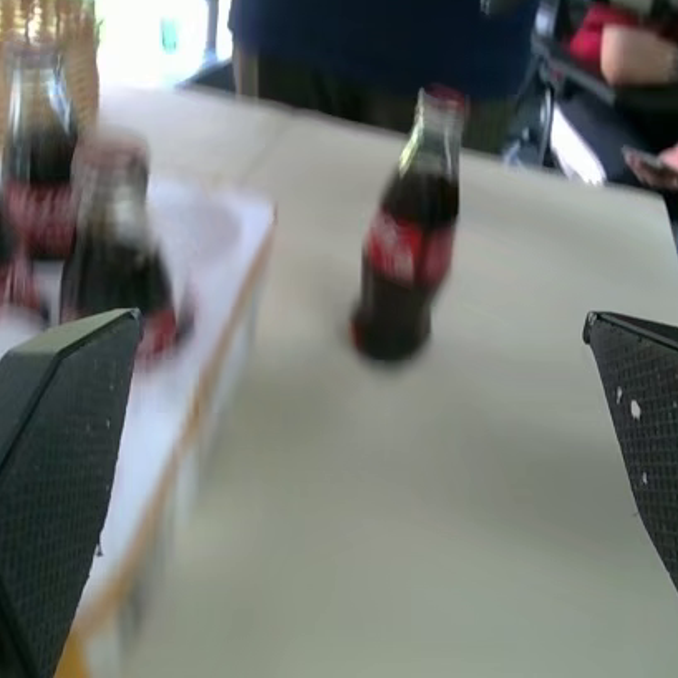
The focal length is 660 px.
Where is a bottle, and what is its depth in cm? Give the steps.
Location: (413, 226)
Edges: (375, 218), (452, 231)
Apparent size = sqrt((452 - 375)**2 + (231 - 218)**2) = 78 px
Physical size ~ 4.3 cm
Depth = focal length * physical size / apparent size = 660 * 4.3 / 78 = 36.4 cm
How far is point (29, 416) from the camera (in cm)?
6.7
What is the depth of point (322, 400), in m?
0.396
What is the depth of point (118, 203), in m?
0.247
